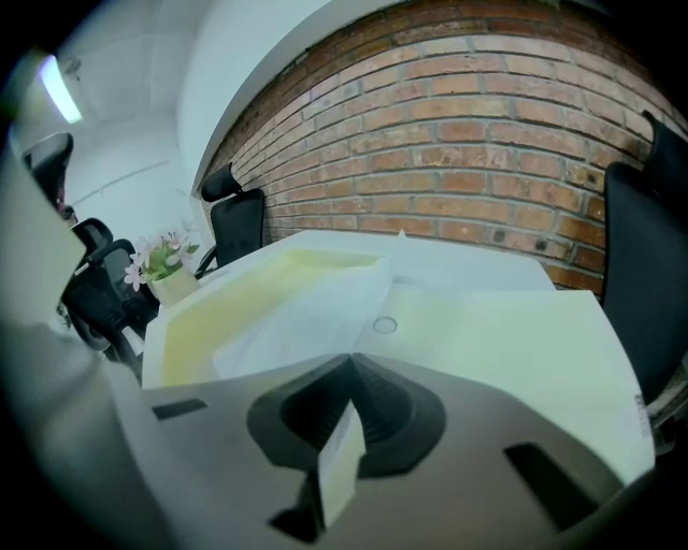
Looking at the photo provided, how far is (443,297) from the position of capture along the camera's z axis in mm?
215

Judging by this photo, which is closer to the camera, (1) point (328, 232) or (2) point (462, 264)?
(2) point (462, 264)

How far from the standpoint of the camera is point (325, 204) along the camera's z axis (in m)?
0.578

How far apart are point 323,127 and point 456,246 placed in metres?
0.550

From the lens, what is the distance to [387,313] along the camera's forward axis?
20.6 centimetres

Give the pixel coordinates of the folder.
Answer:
(210, 316)

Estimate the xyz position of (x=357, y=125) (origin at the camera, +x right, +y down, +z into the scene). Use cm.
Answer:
(2.3, -42.1, 36.8)

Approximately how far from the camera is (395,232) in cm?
47.0

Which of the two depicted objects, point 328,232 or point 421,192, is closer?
point 421,192

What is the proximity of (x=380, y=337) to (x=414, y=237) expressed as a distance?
0.350m

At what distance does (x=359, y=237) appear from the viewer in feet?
1.649

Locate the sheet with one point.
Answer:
[306, 314]

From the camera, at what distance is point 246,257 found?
1.635ft

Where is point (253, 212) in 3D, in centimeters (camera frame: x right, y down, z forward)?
(-54.1, -33.7, 80.0)

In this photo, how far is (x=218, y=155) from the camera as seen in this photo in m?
0.959

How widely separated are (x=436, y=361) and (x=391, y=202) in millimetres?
413

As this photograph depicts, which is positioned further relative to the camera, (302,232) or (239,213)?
(239,213)

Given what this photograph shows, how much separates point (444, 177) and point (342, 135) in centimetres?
32.6

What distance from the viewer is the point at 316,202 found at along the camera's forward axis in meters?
0.597
